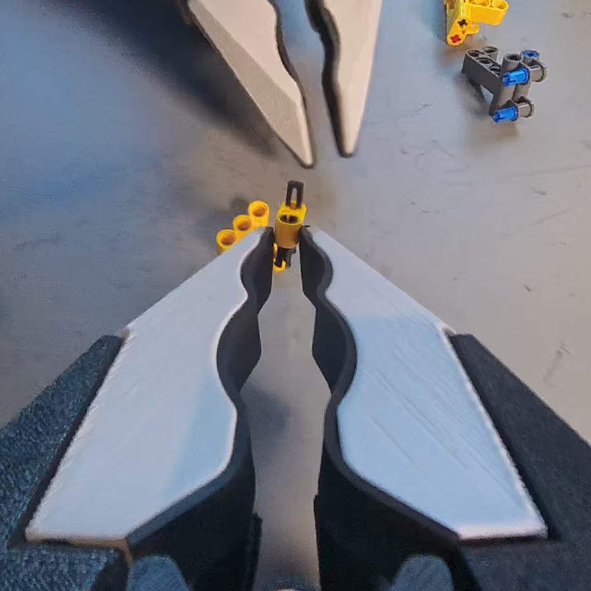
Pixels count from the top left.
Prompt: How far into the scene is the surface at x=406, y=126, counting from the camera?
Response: 218 millimetres

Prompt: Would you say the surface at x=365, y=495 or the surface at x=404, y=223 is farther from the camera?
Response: the surface at x=404, y=223

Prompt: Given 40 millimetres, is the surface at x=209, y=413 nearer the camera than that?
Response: no

